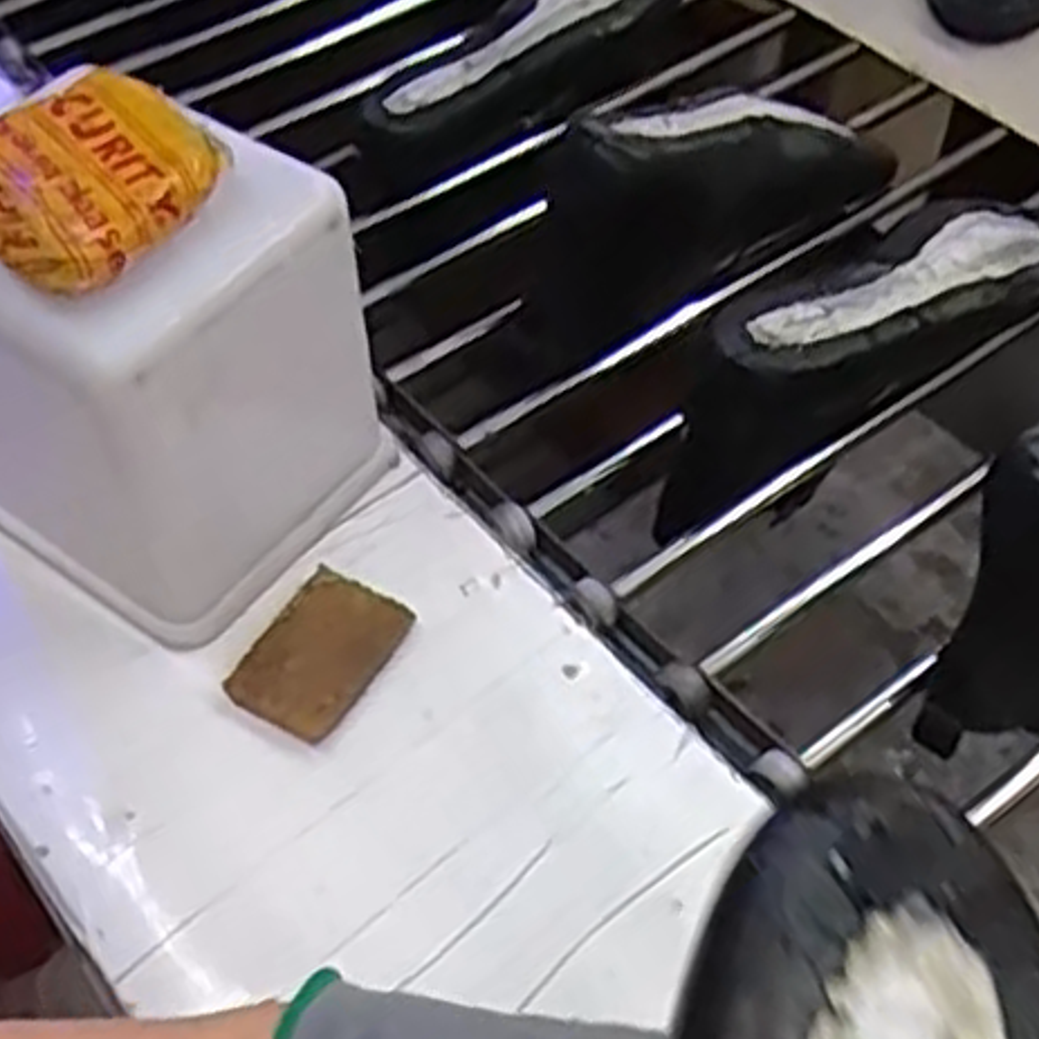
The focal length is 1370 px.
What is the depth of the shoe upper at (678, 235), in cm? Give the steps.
Opposite edges: (536, 337), (876, 141)
True size ≈ 21.1 cm
Size in pixels = √((876 − 536)² + (337 − 141)²) = 392 px
Depth = focal length × true size ÷ size in pixels = 1370 × 21.1 ÷ 392 = 73.7 cm
